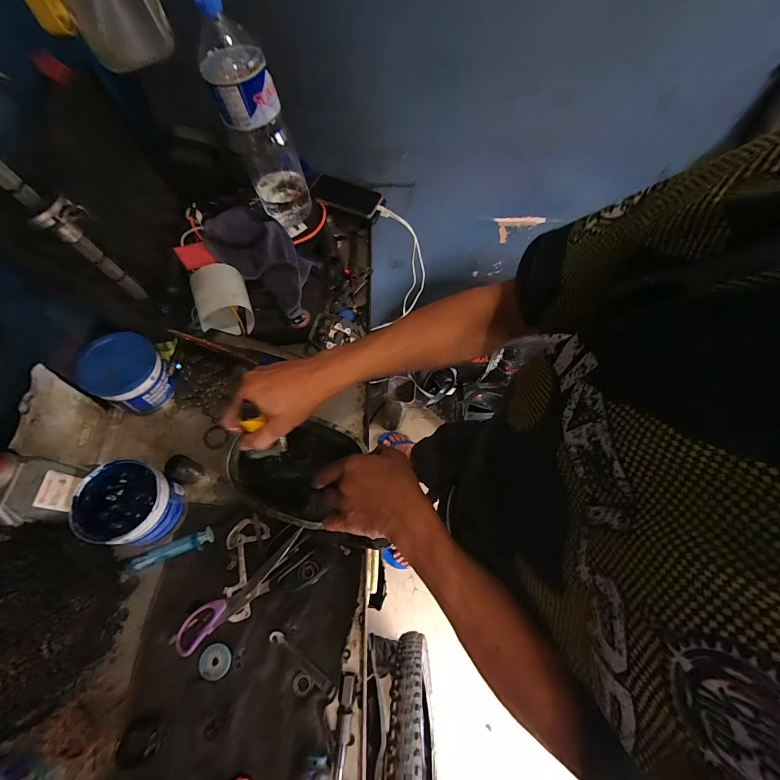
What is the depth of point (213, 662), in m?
0.427
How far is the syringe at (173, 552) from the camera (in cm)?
48.7
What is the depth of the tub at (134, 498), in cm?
47.3
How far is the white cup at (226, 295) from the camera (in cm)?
58.2
